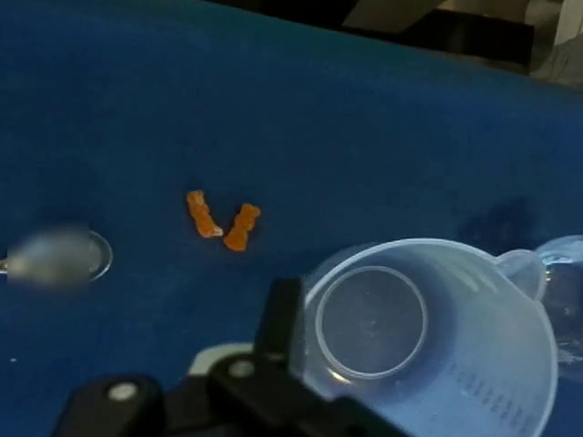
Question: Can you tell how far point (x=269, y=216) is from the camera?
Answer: approximately 0.416 m

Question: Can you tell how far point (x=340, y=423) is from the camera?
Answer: approximately 0.092 m

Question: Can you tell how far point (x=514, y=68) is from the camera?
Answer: approximately 1.220 m

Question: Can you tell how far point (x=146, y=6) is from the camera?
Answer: approximately 0.399 m

